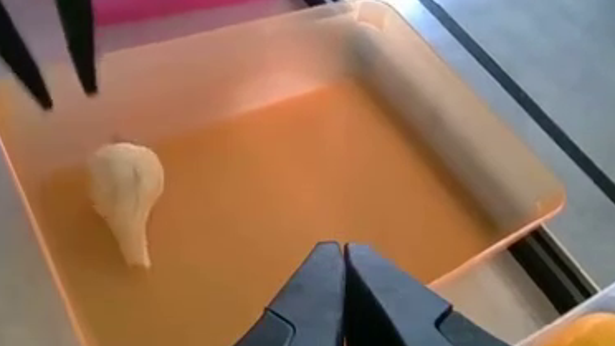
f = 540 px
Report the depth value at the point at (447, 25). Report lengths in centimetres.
The depth is 204.5cm.

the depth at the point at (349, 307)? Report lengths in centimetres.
The point at (349, 307) sits about 8.8cm away.

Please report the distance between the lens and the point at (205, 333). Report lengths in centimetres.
Maybe 27.2cm.

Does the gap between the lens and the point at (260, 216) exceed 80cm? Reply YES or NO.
NO.

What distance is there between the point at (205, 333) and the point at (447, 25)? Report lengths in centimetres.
Close to 197.3cm.

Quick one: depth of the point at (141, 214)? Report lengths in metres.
About 0.279m from the camera.

